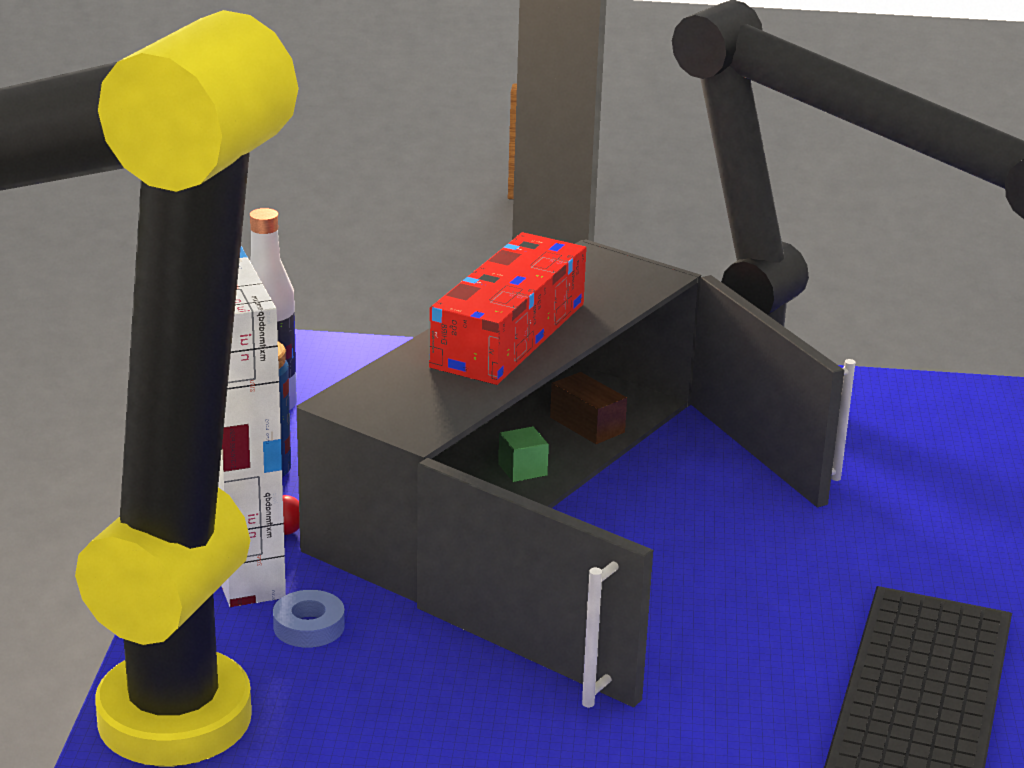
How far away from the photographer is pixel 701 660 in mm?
1815

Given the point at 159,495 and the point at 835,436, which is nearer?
the point at 159,495

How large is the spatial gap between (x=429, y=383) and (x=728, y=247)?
291.6 cm

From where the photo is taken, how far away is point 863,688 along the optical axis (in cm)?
175.6

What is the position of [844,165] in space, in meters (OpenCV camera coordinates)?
(0.891, -0.585, 5.256)

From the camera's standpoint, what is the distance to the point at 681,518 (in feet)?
6.664

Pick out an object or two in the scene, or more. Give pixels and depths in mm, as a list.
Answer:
- block (588,407): 2138 mm
- keyboard (921,685): 1762 mm

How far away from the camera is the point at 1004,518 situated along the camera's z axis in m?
2.049

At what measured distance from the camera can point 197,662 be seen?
1.652m

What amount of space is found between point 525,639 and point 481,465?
34.1 centimetres

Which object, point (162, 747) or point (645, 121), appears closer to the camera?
point (162, 747)

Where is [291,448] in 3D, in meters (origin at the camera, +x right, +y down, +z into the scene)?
(-0.240, 0.070, 2.135)

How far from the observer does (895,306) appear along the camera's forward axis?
449.8 centimetres

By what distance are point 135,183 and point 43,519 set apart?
1603mm

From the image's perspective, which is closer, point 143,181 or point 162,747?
point 143,181

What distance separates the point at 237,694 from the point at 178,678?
6.6cm

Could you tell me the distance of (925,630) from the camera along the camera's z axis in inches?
72.43

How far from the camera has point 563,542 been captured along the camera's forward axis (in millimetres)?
1720
